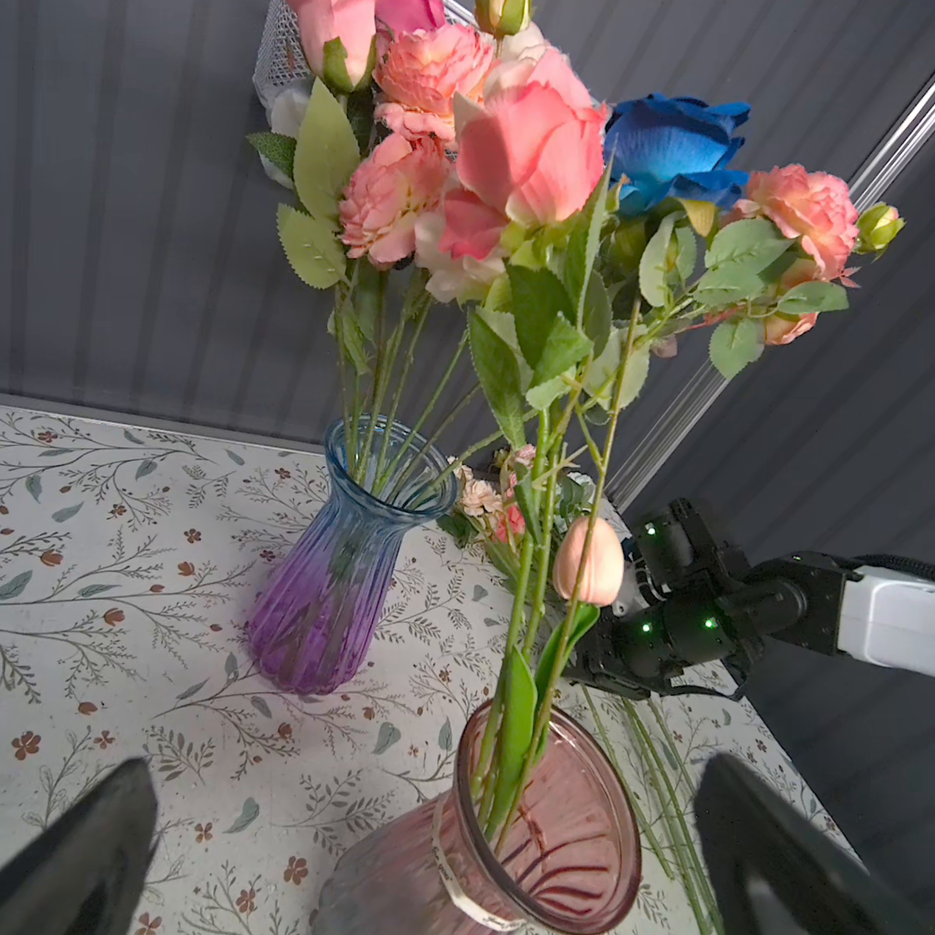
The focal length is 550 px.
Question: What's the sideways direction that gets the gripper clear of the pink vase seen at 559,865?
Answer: left

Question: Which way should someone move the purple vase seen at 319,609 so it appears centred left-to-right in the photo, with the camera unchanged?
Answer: right

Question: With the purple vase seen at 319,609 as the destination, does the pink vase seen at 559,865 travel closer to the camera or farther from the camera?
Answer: farther

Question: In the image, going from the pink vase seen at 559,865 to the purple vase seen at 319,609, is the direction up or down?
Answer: up

